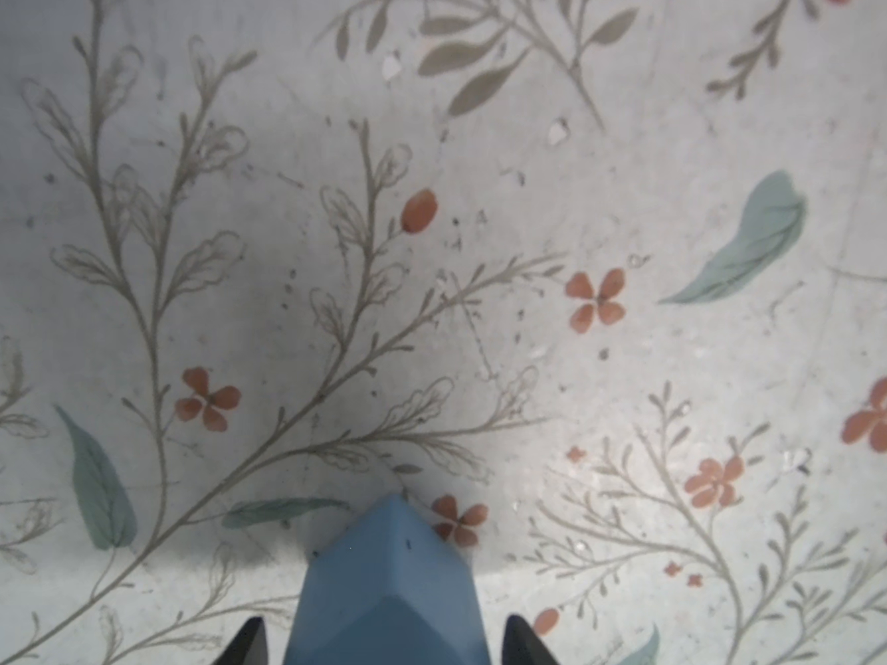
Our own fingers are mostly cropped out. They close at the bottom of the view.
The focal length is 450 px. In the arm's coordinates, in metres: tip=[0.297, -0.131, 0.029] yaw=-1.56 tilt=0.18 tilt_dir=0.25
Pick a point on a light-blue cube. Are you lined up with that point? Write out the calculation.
Light-blue cube: pixel (389, 630)
Where the gripper would land: (379, 646)
Offset right in the picture ≈ 0.002 m
Offset up in the picture ≈ 0.016 m
Picture right, in the arm's axes = (cos(yaw), sin(yaw)) = (cos(-1.56), sin(-1.56)) = (0.011, -1.000)
Picture up, in the arm's axes = (-sin(yaw), cos(yaw)) = (1.000, 0.011)
Move = offset right × picture right + offset up × picture up = 0.002 × (0.011, -1.000) + 0.016 × (1.000, 0.011) = (0.016, -0.002) m
Target = tip + move = (0.297, -0.131) + (0.016, -0.002) = (0.313, -0.133) m
Length of the move = √(0.016² + (-0.002)²) = 0.016 m
Lined up (within 0.02 m)? 0.016 < 0.02, so yes
